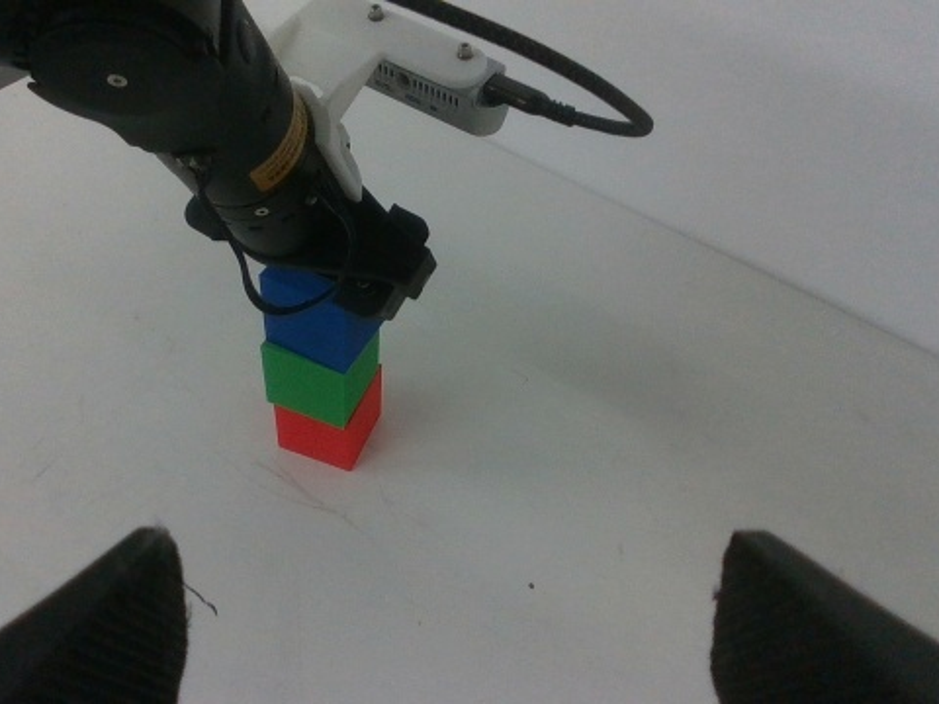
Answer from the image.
[request] How far ahead, along the approach direction, is the green cube from the gripper fingers? Use centimetres. Roughly is fine. Just the number.
[reply] 36
[request] is the green cube on the gripper's right side
[reply] no
